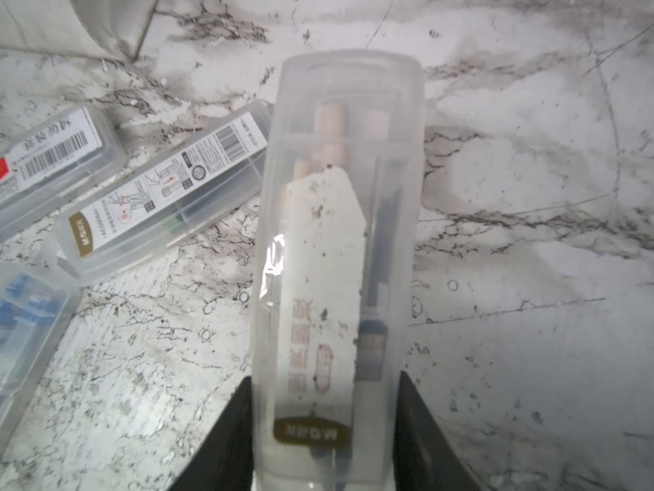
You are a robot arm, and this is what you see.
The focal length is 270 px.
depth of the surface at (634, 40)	18 cm.
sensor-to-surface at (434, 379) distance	14 cm.
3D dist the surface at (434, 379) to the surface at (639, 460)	9 cm.
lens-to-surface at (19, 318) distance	13 cm.
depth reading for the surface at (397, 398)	8 cm.
